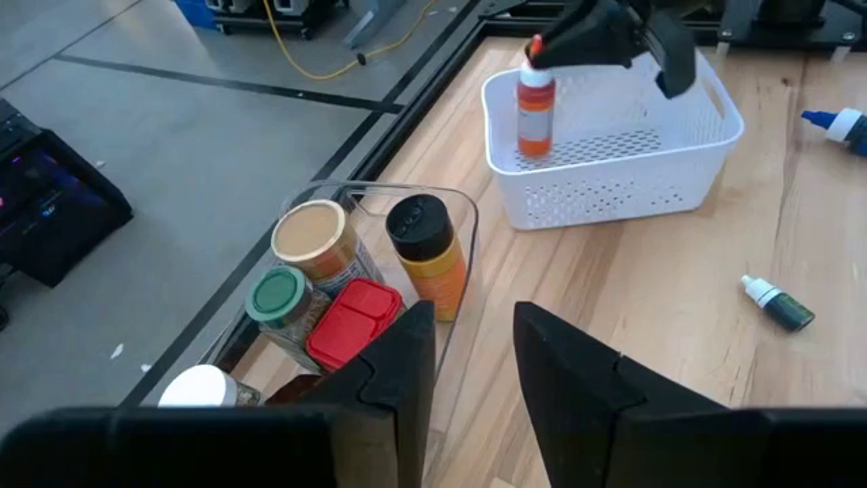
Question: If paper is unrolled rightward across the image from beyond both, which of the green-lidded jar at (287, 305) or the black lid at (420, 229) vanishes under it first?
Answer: the green-lidded jar

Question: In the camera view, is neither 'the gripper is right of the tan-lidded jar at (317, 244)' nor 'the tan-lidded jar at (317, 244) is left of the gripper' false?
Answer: yes

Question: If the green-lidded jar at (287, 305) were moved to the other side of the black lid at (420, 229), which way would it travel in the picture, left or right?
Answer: right

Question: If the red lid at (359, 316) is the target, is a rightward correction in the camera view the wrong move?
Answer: yes

